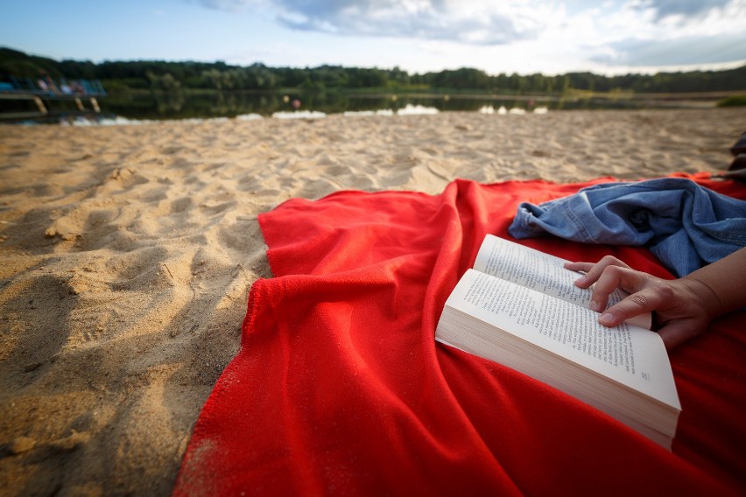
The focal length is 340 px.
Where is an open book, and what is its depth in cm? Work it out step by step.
Position in the image: (561, 336)
Endpoints: (463, 276), (679, 411)
Apparent size = √((679 - 463)² + (411 - 276)²) = 255 px
Physical size ≈ 19.0 cm
Depth = focal length × physical size / apparent size = 340 × 19.0 / 255 = 25.3 cm
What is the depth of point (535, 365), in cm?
24.3
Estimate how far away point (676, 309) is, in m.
0.27
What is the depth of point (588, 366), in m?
0.22
